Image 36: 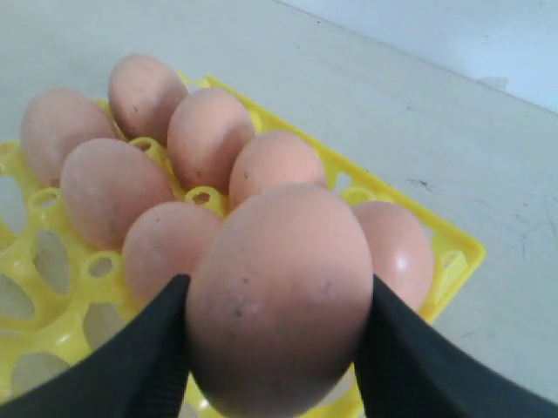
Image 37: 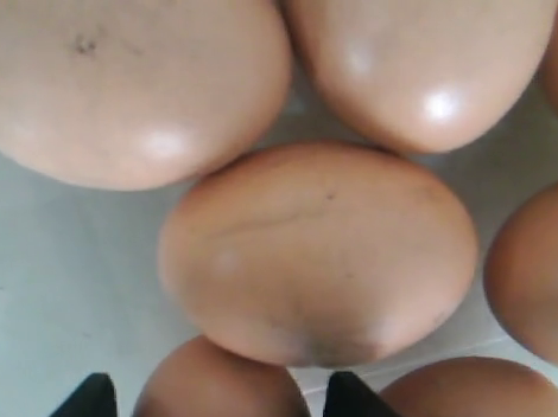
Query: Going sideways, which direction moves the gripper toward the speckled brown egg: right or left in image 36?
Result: left
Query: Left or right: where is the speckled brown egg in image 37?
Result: right
